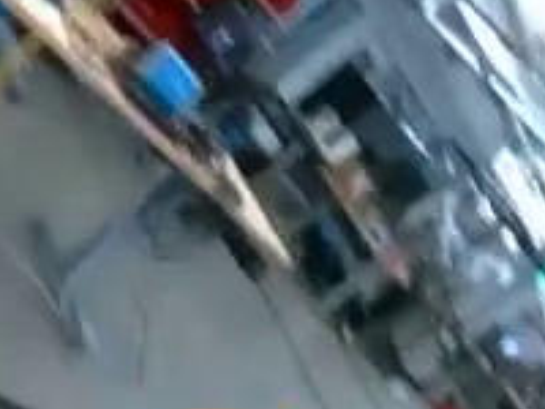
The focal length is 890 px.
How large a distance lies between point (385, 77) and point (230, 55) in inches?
43.50

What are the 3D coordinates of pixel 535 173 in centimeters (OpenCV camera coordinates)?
(151.4, -16.2, 550.6)

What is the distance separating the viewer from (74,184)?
13.940 feet

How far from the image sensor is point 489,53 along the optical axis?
18.298 feet

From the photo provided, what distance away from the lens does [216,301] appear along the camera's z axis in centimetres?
496.2

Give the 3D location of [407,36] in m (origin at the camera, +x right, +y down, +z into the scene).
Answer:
(0.794, -1.002, 5.741)

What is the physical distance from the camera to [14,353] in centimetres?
269.8

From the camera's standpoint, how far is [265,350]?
5136 mm

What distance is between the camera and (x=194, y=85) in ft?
9.15

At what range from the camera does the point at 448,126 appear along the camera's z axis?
226.01 inches

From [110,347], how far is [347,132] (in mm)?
2828

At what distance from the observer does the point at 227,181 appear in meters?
2.96

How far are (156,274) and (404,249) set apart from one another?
192.8 centimetres

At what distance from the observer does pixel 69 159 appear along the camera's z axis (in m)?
4.46

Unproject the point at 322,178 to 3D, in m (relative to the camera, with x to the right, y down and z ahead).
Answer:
(0.296, -0.149, 5.751)
